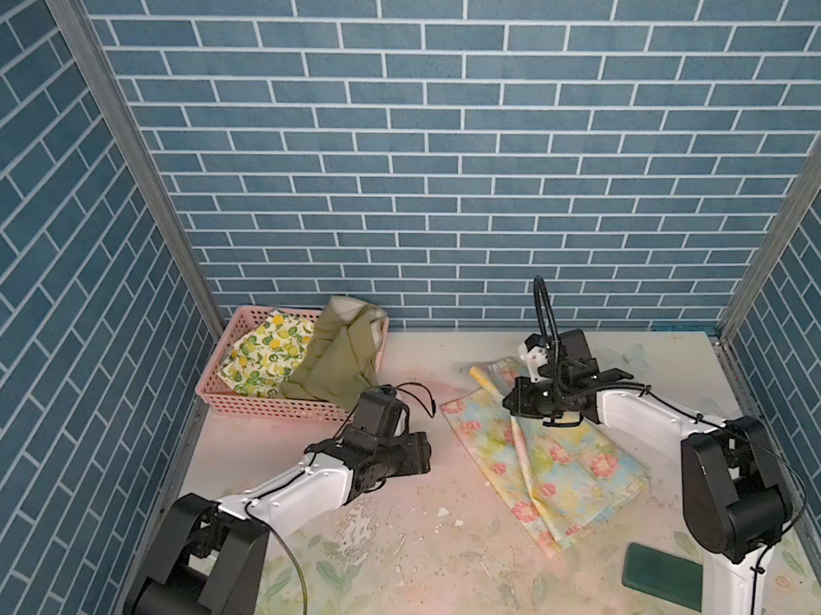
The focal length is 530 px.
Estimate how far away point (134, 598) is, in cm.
46.0
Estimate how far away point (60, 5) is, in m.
0.753
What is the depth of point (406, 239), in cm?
108.5
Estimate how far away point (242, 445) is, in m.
1.051
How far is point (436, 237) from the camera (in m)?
1.085
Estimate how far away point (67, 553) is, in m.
0.770
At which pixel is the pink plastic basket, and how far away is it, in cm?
(299, 362), 114.7 cm
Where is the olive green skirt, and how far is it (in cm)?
(340, 362), 107.5 cm
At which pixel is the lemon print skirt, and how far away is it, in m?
(252, 354), 1.147 m
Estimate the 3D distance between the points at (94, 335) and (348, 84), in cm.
56.9
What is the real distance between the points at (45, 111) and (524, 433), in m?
0.894
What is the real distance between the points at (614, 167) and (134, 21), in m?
0.802
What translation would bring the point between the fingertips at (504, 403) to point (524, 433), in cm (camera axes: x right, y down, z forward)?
3.9, 5.8, 0.6
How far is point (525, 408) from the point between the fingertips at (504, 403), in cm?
10.6
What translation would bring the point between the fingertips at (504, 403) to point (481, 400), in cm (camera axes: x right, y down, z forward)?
-3.8, -0.1, 10.8
